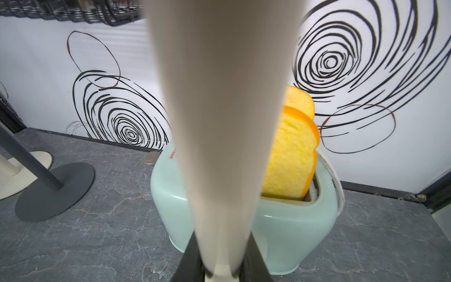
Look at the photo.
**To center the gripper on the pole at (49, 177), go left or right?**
Compared with the jaws, the pole at (49, 177) is off to the left.

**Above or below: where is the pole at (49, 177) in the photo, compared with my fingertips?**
The pole at (49, 177) appears above the fingertips in the photo.

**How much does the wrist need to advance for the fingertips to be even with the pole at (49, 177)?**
The axial distance from the jaws to the pole at (49, 177) is 19.9 cm.

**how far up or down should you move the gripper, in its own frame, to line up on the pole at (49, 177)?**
For the arm to point straight at the pole at (49, 177), its up/down shift in the gripper frame is 12.7 cm down.

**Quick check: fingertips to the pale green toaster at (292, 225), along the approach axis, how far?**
Projected onto the approach axis, the distance from the fingertips to the pale green toaster at (292, 225) comes to 4.3 cm.

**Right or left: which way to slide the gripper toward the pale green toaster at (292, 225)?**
In the photo, the pale green toaster at (292, 225) is found to the right of the gripper.

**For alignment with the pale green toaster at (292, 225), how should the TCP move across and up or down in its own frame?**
In the tool frame, pointing the fingers straight at the pale green toaster at (292, 225) calls for a shift of 7.0 cm right and 5.3 cm down.

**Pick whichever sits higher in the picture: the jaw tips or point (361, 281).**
In the picture, the jaw tips appear higher than point (361, 281).

